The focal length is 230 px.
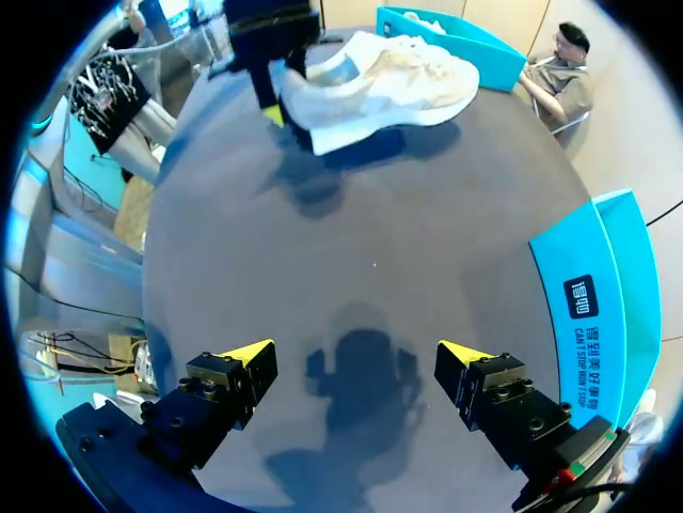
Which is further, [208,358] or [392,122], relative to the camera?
[392,122]

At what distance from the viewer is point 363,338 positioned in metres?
0.25

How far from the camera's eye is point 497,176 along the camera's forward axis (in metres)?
0.30

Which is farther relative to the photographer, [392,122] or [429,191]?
[429,191]

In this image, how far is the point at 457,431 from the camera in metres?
0.21

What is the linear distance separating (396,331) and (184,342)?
0.30 meters

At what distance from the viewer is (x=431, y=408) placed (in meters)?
0.22

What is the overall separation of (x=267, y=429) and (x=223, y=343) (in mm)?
127

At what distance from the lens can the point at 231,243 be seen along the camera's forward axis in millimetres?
279

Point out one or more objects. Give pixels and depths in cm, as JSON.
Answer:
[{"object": "shoe", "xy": [374, 75], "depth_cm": 18.1}]

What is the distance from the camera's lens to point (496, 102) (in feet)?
1.21

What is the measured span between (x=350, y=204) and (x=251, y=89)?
1.463 ft

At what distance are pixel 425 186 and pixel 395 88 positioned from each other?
0.478 ft

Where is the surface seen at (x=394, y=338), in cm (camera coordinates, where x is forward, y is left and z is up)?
(24.6, -4.3, -8.7)

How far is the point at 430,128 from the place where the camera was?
330mm

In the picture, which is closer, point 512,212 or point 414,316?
point 414,316

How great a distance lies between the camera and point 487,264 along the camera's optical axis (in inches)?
10.46

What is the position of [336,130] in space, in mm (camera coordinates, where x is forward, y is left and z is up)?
(228, 23, 152)
